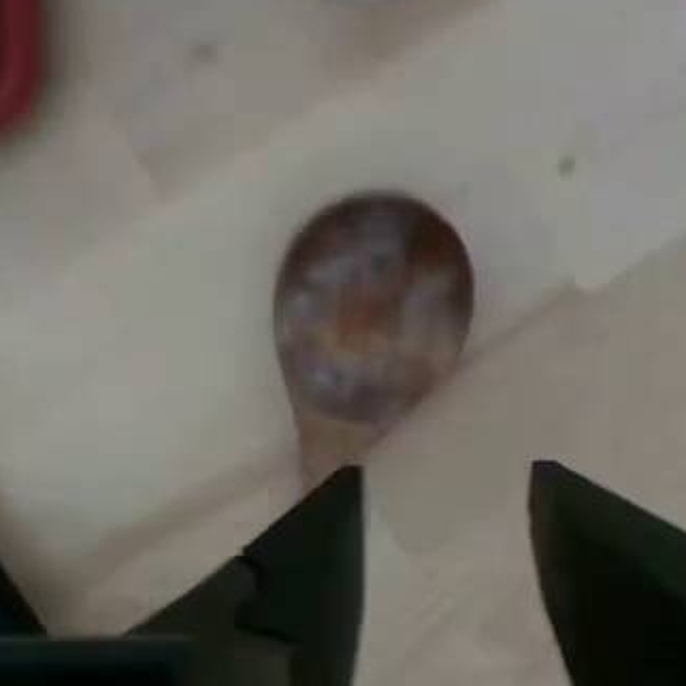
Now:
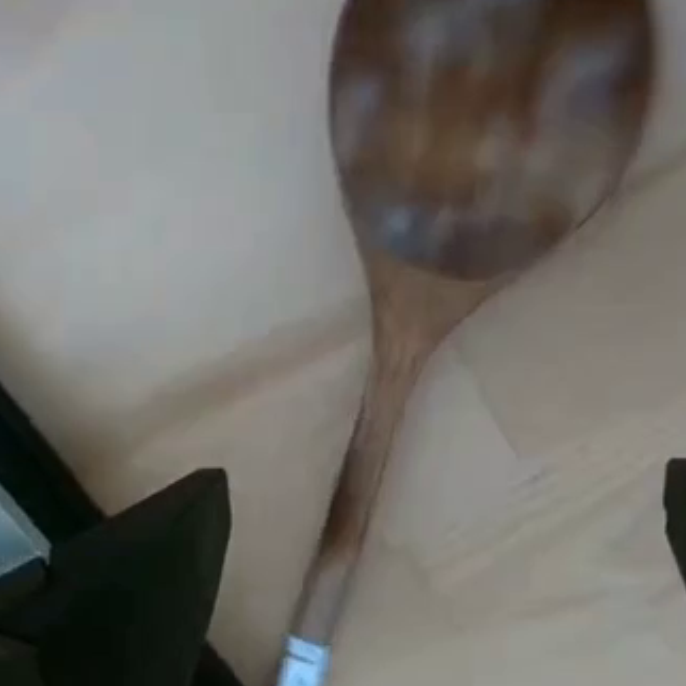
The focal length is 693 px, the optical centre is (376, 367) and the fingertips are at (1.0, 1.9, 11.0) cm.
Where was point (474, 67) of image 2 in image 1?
[367, 289]
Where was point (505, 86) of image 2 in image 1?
[387, 299]
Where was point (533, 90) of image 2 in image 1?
[404, 301]
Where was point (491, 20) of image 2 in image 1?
[376, 262]
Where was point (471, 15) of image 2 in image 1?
[365, 260]
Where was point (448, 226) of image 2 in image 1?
[353, 386]
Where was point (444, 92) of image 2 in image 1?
[348, 304]
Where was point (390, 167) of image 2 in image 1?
[315, 349]
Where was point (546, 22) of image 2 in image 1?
[408, 263]
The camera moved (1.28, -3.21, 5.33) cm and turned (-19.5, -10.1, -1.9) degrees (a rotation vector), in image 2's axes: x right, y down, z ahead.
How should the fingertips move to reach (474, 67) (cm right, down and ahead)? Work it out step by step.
In image 1: (367, 289)
Lens distortion: small
Without the rotation = (367, 289) rotated by (19.5, 10.1, 1.9) degrees = (504, 28)
Shift in y = 28 - 67 = -39 px
Pixels from centre = 28 - 367 = -339 px
Depth = (focal length * move down - pixels from centre * move ahead) / shift = (693 * (-3.21) - (-339) * 5.33) / (-39) = (-2224.53 - (-1806.87)) / (-39) = -417.66 / (-39) = 10.7 cm
Right of the camera = (x - centre x) * depth / focal length = (474 - 376) * 10.7 / 693 = 1.5 cm
Down from the camera = (y - centre y) * depth / focal length = (67 - 367) * 10.7 / 693 = -4.6 cm
Offset = (right, down, depth) - fingertips = (1.5, -4.6, 10.7) - (1.0, 1.9, 11.0) = (0.5, -6.5, -0.3) cm
Between the fingers? no
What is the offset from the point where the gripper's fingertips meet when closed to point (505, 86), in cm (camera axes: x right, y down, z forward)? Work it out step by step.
In image 1: (387, 299)
Lens distortion: small
Without the rotation = (387, 299) rotated by (19.5, 10.1, 1.9) degrees = (526, 40)
Shift in y = 40 - 86 = -46 px
Pixels from centre = 40 - 367 = -327 px
Depth = (focal length * move down - pixels from centre * move ahead) / shift = (693 * (-3.21) - (-327) * 5.33) / (-46) = (-2224.53 - (-1742.91)) / (-46) = -481.62 / (-46) = 10.5 cm
Right of the camera = (x - centre x) * depth / focal length = (505 - 376) * 10.5 / 693 = 2.0 cm
Down from the camera = (y - centre y) * depth / focal length = (86 - 367) * 10.5 / 693 = -4.3 cm
Offset = (right, down, depth) - fingertips = (2.0, -4.3, 10.5) - (1.0, 1.9, 11.0) = (1.0, -6.2, -0.5) cm
Between the fingers? no
